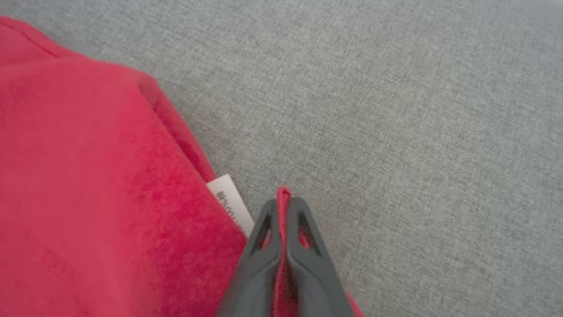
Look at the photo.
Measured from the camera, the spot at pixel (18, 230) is 4 inches away.
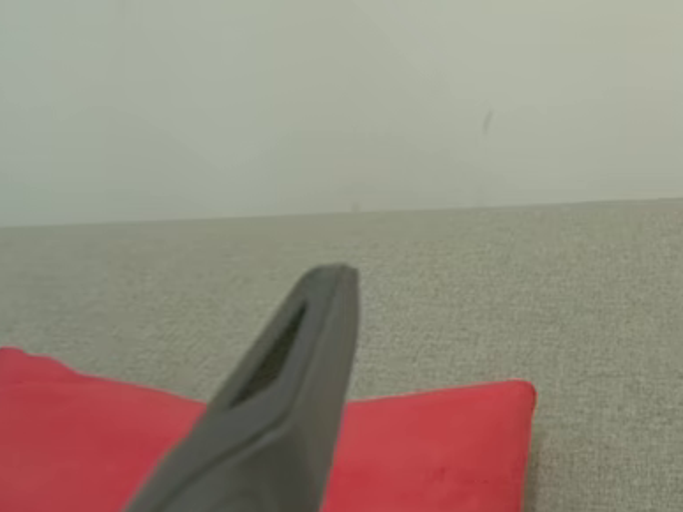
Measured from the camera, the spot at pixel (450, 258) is 17 inches away.
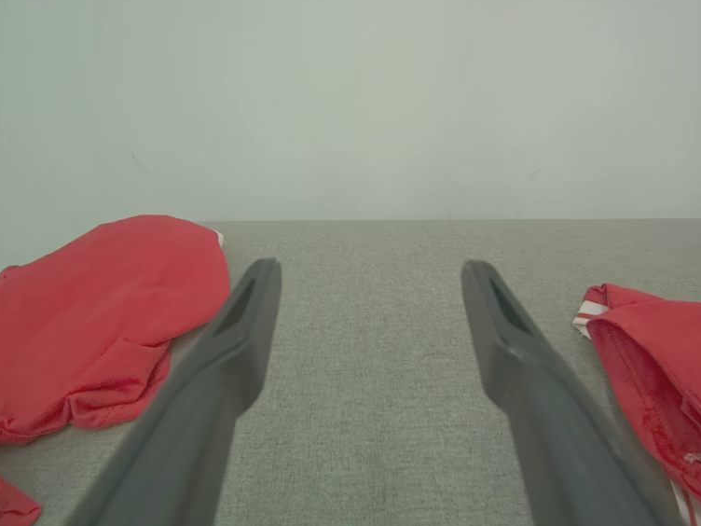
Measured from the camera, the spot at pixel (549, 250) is 17 inches away.
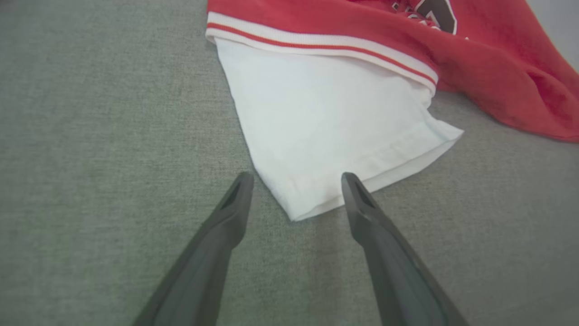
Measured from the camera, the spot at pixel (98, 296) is 3 inches away.
